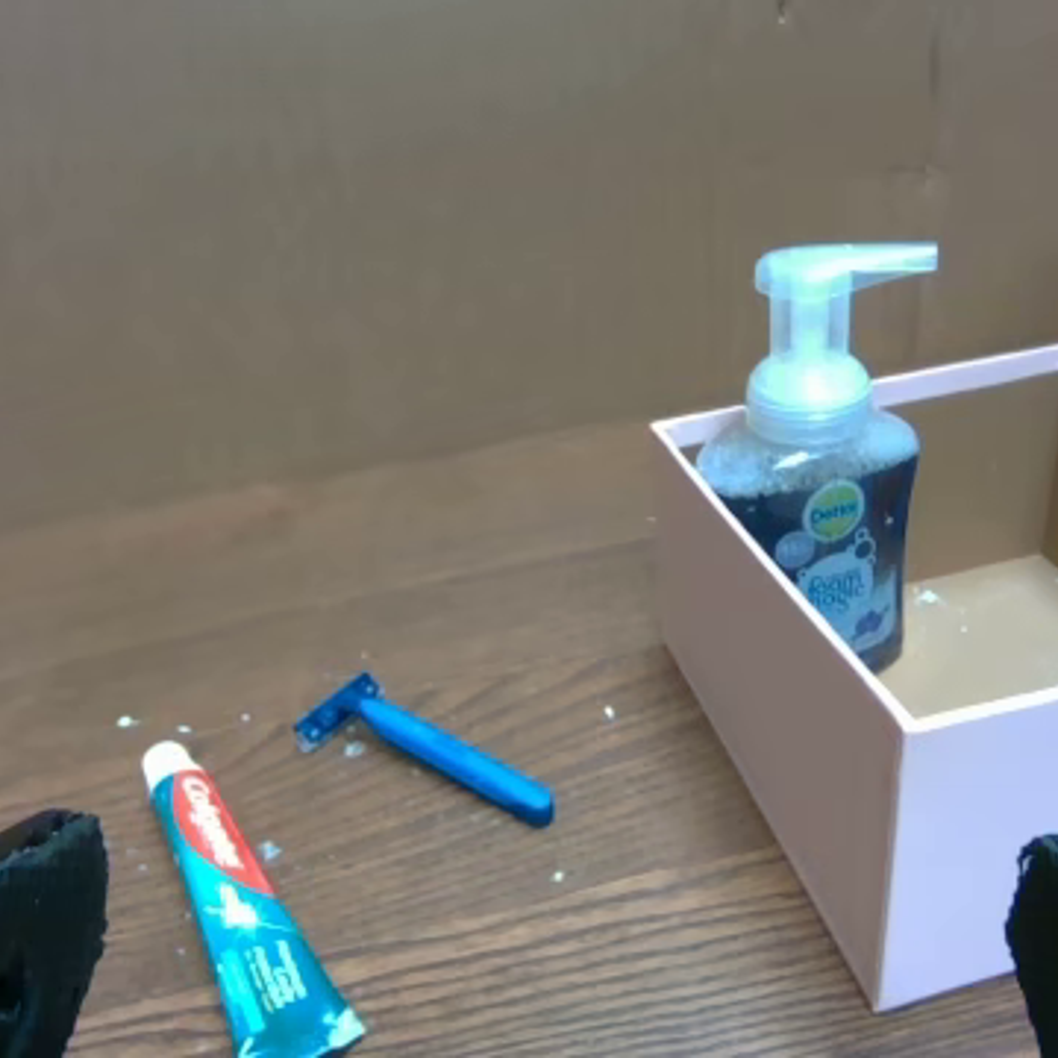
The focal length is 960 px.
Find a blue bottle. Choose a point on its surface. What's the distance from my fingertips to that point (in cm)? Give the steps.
Where the fingertips would meet: at (544, 869), depth ≈ 9.5 cm
Blue bottle: at (806, 468), depth ≈ 32.8 cm
Forward = object depth − fingertip depth = 32.8 − 9.5 = 23.3 cm
Right of the fingertips ≈ 8.8 cm
Down from the fingertips ≈ -5.5 cm
Total distance = √(forward² + right² + down²) = √(23.3² + 8.8² + (-5.5)²) = 25.5 cm
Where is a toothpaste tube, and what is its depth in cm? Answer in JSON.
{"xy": [292, 1015], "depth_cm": 26.6}
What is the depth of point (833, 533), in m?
0.34
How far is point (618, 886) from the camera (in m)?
0.30
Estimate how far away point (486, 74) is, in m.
0.53
